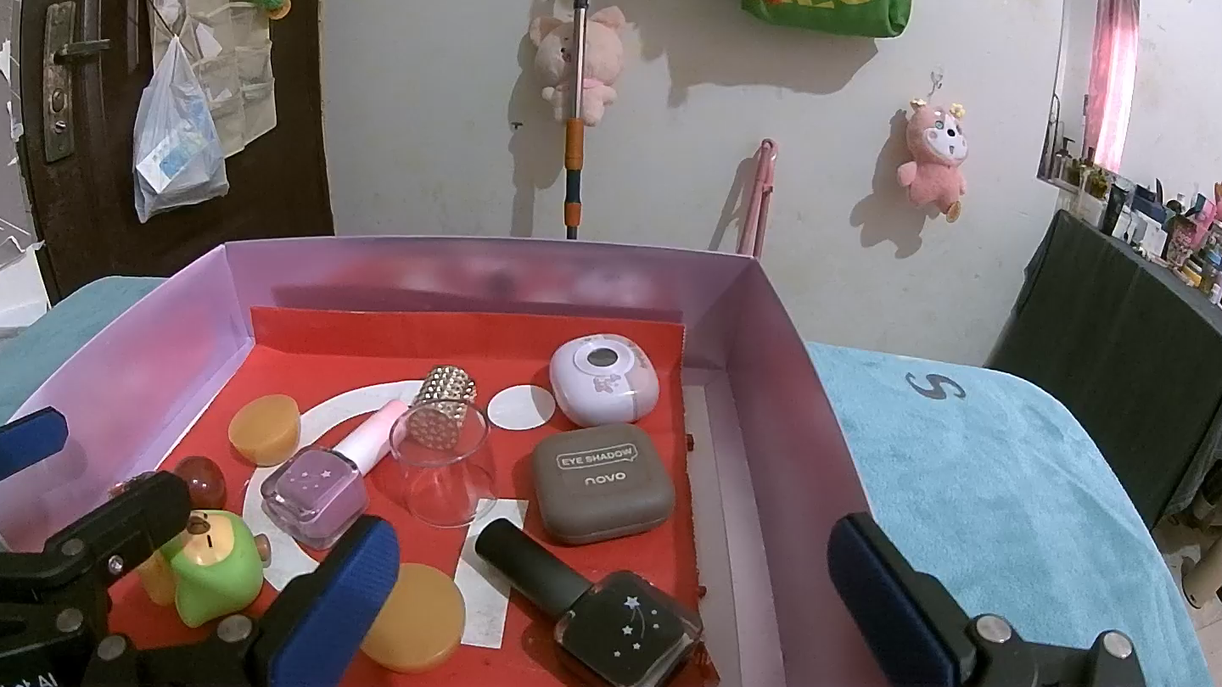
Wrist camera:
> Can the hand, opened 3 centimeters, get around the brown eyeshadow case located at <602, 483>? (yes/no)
no
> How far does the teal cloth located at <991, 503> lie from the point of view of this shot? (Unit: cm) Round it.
The camera is 20 centimeters from the teal cloth located at <991, 503>.
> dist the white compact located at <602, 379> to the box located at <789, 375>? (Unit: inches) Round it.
Just about 3 inches.
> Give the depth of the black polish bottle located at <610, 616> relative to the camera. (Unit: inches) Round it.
Around 5 inches.
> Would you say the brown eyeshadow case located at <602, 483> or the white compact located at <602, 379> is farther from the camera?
The white compact is the more distant one.
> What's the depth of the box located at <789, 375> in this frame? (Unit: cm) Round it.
18 centimeters or so.
